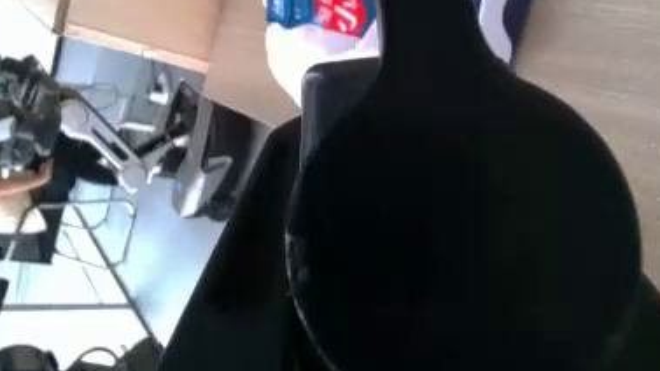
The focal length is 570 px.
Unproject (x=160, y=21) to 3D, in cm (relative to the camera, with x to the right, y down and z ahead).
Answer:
(-29.7, -29.0, 100.9)

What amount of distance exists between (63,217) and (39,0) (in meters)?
2.782

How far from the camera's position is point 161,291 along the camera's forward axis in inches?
112.10

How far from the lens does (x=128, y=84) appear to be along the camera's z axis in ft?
11.213

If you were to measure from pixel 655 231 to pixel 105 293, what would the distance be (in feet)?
10.613

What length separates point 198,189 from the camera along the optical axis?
2.237 m

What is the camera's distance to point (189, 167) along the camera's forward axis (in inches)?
89.53

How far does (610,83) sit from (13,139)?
174.8 cm

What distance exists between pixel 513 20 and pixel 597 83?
94 millimetres

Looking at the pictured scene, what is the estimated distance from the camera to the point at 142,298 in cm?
303.6

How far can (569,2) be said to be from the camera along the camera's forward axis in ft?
1.570

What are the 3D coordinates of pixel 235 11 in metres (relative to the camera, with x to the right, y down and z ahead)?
(-0.165, -0.309, 1.009)

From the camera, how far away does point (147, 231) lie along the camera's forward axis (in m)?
3.123

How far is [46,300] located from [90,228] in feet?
2.086

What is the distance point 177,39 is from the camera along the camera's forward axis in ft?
3.396

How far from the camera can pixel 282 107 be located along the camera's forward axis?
822 millimetres

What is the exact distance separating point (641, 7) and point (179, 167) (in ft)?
7.013

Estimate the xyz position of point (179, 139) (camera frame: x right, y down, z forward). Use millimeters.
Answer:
(-605, -191, 2338)
